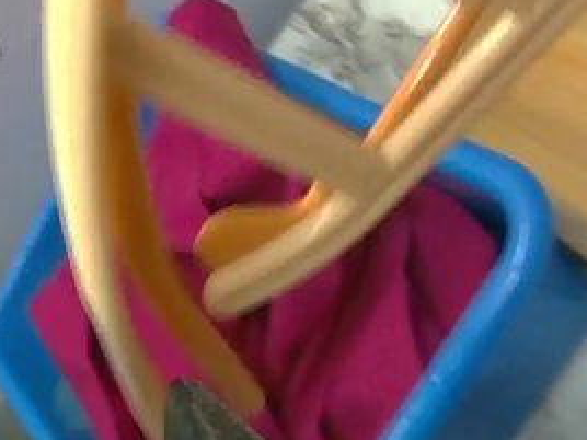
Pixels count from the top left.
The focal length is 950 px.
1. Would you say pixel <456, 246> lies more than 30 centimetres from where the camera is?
Yes
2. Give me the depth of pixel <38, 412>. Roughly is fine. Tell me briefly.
Depth: 66 centimetres.
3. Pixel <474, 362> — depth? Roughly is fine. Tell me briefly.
45 centimetres, roughly.
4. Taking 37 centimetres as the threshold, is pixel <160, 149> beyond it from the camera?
Yes
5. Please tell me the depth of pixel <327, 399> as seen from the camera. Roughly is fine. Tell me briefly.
About 52 centimetres from the camera.
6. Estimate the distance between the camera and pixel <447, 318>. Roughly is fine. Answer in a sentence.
It's roughly 51 centimetres from the lens.
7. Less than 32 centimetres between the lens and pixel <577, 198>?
No
